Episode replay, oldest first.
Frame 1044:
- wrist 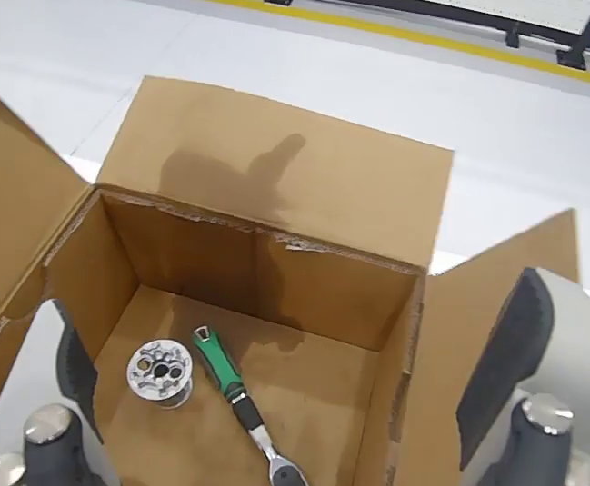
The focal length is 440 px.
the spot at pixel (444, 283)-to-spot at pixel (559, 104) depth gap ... 146.2 centimeters
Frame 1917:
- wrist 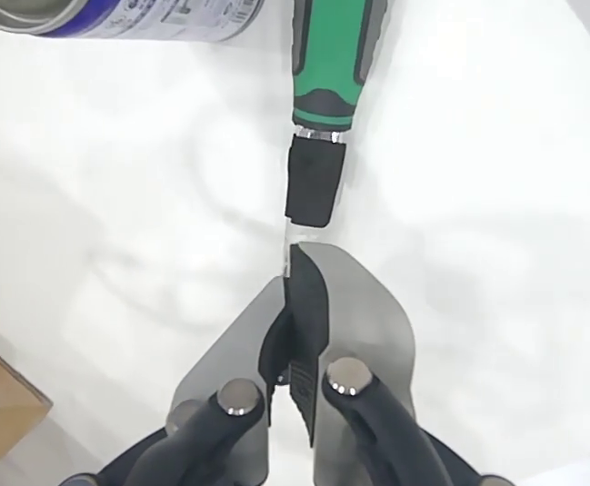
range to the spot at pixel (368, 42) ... 14.0 centimeters
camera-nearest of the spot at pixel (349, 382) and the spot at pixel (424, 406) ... The spot at pixel (349, 382)
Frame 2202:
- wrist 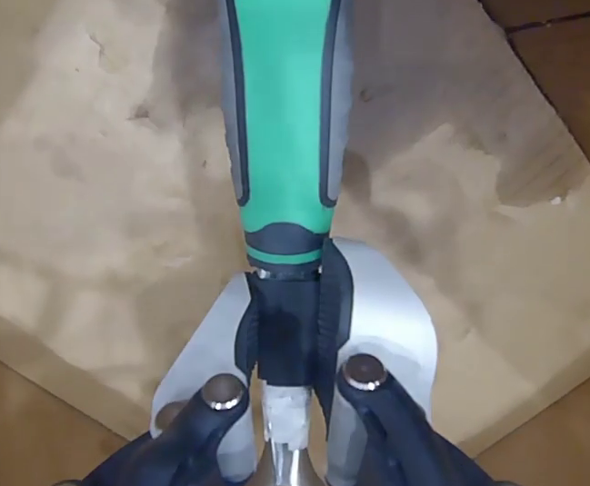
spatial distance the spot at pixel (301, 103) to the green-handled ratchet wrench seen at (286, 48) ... 1.2 centimeters
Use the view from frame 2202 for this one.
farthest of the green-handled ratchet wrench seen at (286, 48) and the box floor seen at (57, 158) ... The box floor
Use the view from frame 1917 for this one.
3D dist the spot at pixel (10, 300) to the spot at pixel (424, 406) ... 24.5 centimeters
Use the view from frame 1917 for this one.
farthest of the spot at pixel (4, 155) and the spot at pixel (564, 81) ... The spot at pixel (4, 155)
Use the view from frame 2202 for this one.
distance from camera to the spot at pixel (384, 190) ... 15.5 centimeters
